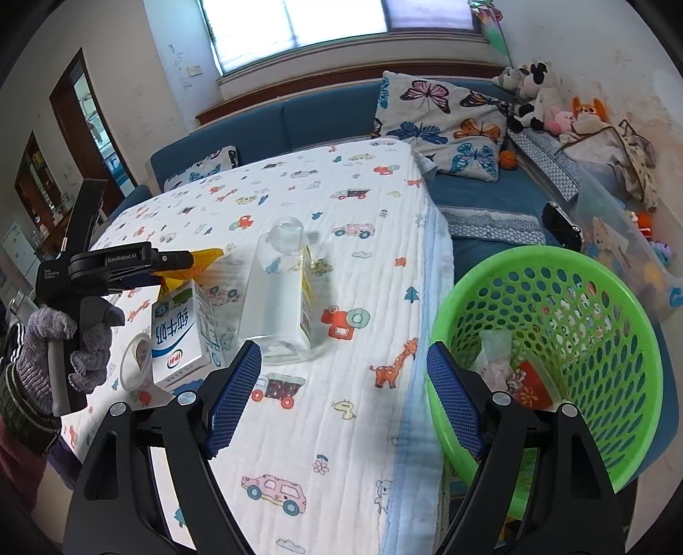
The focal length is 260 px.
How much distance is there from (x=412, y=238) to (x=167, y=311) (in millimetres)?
278

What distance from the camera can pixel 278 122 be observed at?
1.151 m

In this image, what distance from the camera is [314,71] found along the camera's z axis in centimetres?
145.6

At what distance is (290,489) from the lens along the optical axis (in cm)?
14.1

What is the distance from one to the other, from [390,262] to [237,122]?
1366mm

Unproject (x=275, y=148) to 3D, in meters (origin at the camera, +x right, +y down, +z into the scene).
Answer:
(-0.361, -0.667, 1.241)

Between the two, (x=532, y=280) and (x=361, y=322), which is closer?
(x=361, y=322)

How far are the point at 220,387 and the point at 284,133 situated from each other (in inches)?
53.89

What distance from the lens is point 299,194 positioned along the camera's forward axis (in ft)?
1.342

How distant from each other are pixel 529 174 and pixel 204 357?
1225 mm

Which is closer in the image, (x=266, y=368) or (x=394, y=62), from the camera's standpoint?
(x=266, y=368)

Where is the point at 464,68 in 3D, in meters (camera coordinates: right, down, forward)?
(0.672, -1.147, 1.007)

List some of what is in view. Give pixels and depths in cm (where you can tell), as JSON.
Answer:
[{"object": "clear toy bin", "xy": [619, 247]}, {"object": "blue sofa", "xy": [483, 200], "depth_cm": 79.0}, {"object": "bottle", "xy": [278, 294], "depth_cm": 21.5}, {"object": "green basket", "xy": [551, 354], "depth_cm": 28.9}, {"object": "carton", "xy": [179, 337], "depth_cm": 20.1}]

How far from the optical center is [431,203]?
0.338 meters

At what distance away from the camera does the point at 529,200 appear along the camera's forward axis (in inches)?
29.32

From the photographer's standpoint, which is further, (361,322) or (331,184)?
(331,184)

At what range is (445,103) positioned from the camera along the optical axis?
875 millimetres

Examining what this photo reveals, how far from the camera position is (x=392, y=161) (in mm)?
422
